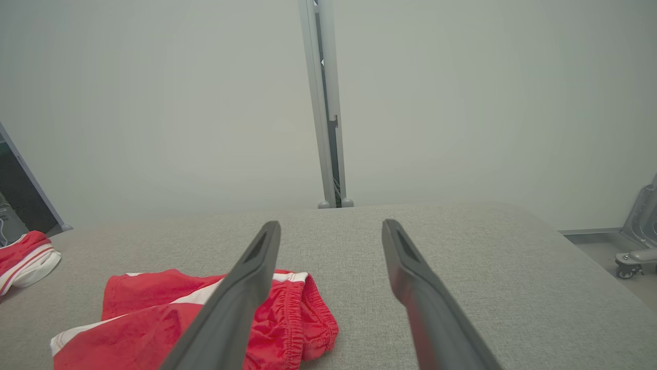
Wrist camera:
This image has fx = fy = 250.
How far back from the lens is point (204, 178)?
Answer:
0.788 metres
How far back from the lens is the shorts @ (154, 319)?
Answer:
0.245 metres
How far back from the lens is point (421, 314)?
Answer:
0.067 metres
How far back from the lens is point (249, 134)?
Answer:
0.723 metres
